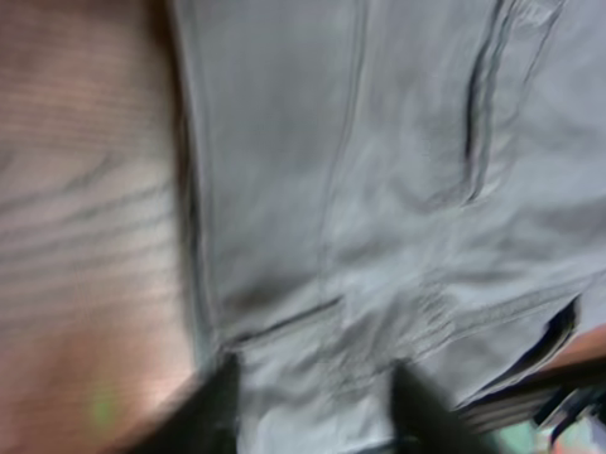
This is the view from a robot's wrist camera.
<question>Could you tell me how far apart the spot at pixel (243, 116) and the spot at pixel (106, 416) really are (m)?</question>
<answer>0.177 m</answer>
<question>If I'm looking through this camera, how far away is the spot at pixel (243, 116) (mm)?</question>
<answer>146 mm from the camera.</answer>
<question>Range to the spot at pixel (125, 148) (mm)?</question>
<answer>It's about 140 mm away.</answer>
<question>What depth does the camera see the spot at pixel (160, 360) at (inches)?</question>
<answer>Close to 8.1 in.</answer>
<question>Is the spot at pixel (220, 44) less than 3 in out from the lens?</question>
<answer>no</answer>
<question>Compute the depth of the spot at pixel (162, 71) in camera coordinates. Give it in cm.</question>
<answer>It's roughly 13.0 cm from the lens.</answer>
